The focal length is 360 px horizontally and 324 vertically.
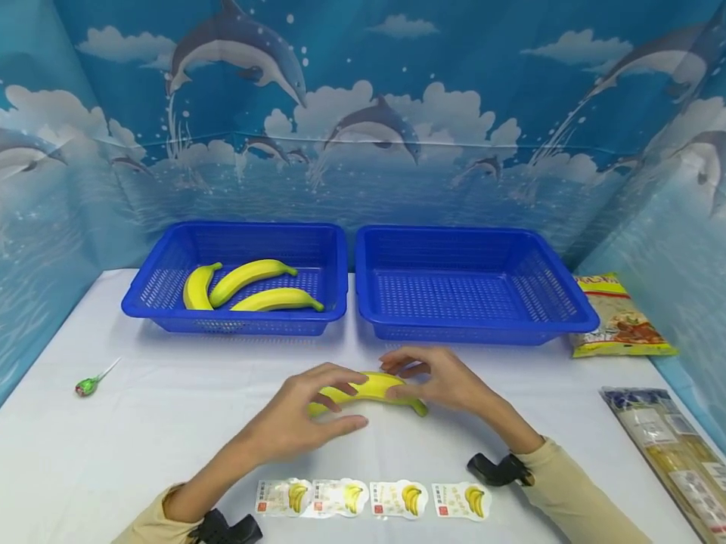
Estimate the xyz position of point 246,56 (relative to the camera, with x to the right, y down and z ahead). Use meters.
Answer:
(-0.158, -0.324, 0.470)

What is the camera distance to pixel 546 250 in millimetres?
687

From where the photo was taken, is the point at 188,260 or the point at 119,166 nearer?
the point at 119,166

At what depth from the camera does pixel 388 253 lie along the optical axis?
29.27 inches

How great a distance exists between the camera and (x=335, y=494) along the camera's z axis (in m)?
0.443

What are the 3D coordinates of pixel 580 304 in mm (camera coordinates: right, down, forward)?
(321, 54, 584)

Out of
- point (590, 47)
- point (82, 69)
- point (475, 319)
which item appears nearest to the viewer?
point (82, 69)

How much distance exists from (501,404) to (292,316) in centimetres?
33.6

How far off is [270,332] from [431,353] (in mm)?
278

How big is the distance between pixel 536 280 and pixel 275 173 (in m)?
0.513

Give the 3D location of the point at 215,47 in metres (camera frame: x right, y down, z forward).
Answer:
(-0.191, -0.324, 0.445)

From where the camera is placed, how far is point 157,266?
59.8 cm

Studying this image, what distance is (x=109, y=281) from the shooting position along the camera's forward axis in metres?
0.677

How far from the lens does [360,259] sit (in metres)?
0.641

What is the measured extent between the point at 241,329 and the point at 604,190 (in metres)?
0.673

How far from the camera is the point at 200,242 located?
2.297 ft

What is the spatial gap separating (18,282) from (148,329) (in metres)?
0.204

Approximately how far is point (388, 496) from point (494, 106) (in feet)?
1.968

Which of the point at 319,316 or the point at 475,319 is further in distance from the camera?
the point at 475,319

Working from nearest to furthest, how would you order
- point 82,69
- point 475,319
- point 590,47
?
point 82,69 < point 590,47 < point 475,319

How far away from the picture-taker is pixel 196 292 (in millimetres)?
621

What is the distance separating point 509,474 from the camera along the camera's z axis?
443mm

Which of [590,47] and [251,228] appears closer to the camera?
[590,47]
